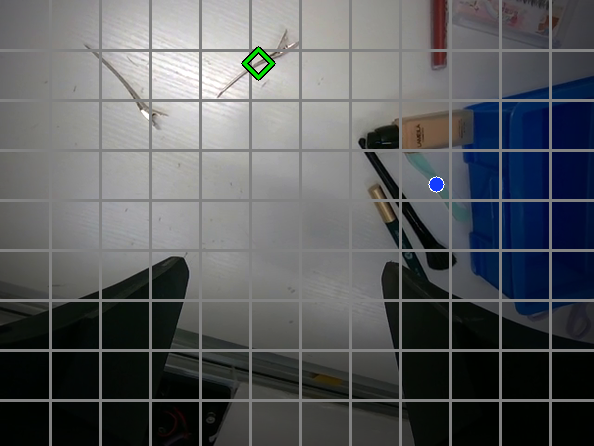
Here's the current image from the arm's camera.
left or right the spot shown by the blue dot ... right
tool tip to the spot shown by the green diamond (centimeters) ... 24
